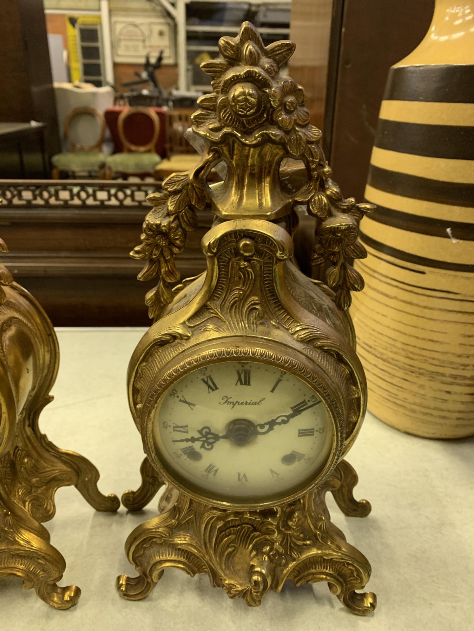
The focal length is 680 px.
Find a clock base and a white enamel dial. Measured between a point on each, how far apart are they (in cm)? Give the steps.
Clock base: pixel (250, 543), depth: about 44.4 cm
White enamel dial: pixel (243, 432), depth: about 41.0 cm
Gap in the image plane: about 7.8 cm
Depth gap = 44.4 - 41.0 = 3.4 cm
Straight-line distance = sqrt(gap in the image plane^2 + depth gap^2) = sqrt(7.8^2 + 3.4^2) = 8.5 cm
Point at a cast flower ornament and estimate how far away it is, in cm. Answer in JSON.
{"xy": [252, 163], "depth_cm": 38.1}
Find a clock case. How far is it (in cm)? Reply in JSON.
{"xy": [250, 332], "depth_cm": 38.4}
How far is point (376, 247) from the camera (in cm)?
58.2
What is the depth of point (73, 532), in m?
0.503
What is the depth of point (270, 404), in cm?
40.2
